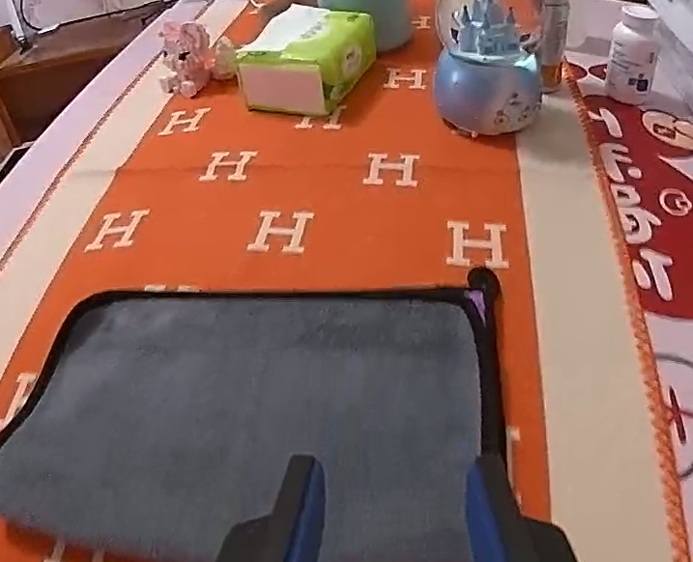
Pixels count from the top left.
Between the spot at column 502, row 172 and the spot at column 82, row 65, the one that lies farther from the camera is the spot at column 82, row 65.
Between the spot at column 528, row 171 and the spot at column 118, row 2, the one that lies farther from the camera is the spot at column 118, row 2.
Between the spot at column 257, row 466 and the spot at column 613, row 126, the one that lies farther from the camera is the spot at column 613, row 126.
